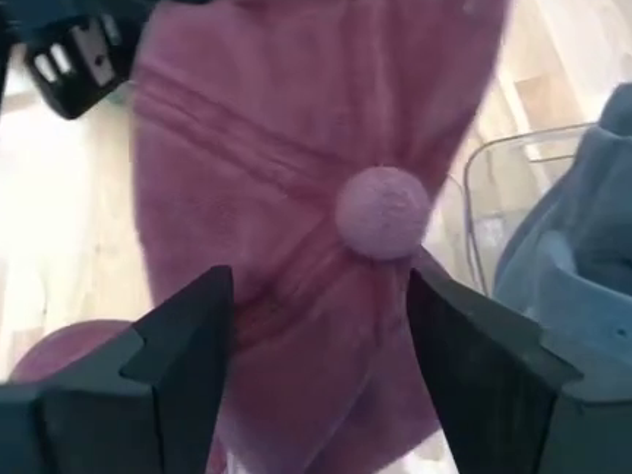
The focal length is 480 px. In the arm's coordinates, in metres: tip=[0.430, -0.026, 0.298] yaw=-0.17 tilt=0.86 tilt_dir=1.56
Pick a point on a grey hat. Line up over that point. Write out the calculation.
Grey hat: at (623, 271)
Going straight down, the gripper lands at: (329, 304)
Error right in the picture ≈ 0.134 m
Error up in the picture ≈ 0.049 m
Picture right, in the arm's axes = (cos(yaw), sin(yaw)) = (cos(-0.17), sin(-0.17)) = (0.986, -0.169)
Picture up, in the arm's axes = (-sin(yaw), cos(yaw)) = (0.169, 0.986)
Move = error right × picture right + error up × picture up = 0.134 × (0.986, -0.169) + 0.049 × (0.169, 0.986) = (0.140, 0.026) m
Goal = tip + move = (0.430, -0.026) + (0.140, 0.026) = (0.570, 0.000) m
Distance to move = √(0.140² + 0.026²) = 0.142 m
Lined up already (within 0.02 m)? 0.142 ≥ 0.02, so no
